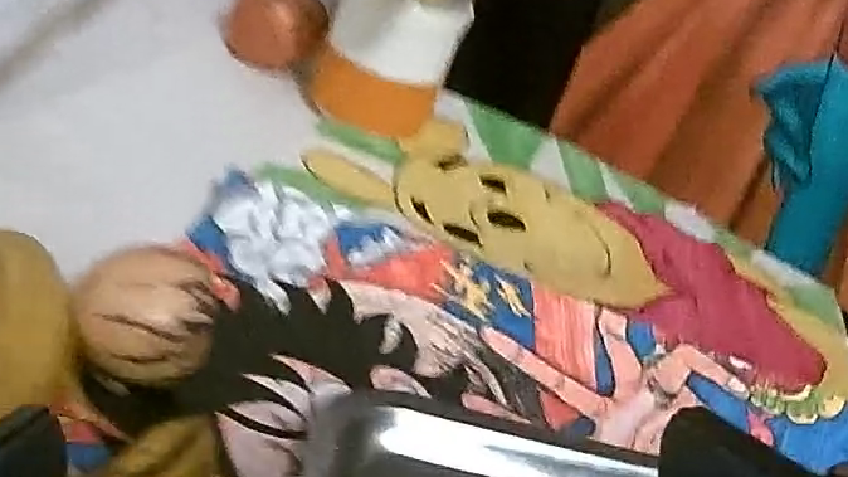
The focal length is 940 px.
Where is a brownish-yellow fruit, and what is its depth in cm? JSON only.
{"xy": [147, 307], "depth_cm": 30.1}
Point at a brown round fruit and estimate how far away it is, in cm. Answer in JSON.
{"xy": [273, 29], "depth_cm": 60.2}
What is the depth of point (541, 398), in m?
0.388
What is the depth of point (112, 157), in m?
0.457
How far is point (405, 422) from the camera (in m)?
0.342
